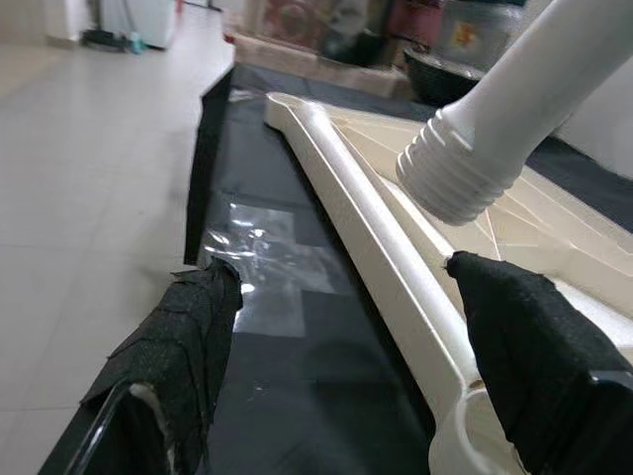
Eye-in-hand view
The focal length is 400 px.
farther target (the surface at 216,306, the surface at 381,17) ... the surface at 381,17
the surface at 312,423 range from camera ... 18 cm
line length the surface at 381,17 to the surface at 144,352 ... 123 cm
